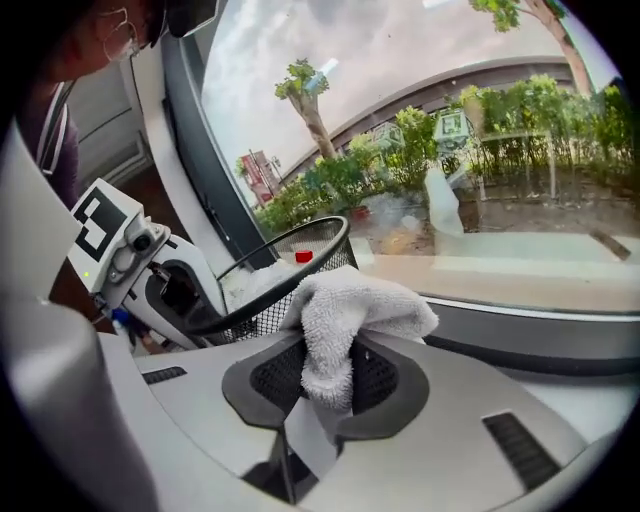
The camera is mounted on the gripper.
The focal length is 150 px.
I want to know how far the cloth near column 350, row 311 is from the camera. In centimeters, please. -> 8.3 centimeters
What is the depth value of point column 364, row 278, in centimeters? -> 9.2 centimeters
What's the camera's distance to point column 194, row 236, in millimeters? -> 1059 millimeters
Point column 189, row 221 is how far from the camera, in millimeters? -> 1032 millimeters
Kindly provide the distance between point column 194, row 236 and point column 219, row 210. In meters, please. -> 0.803 meters
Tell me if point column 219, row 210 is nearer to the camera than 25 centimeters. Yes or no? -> no
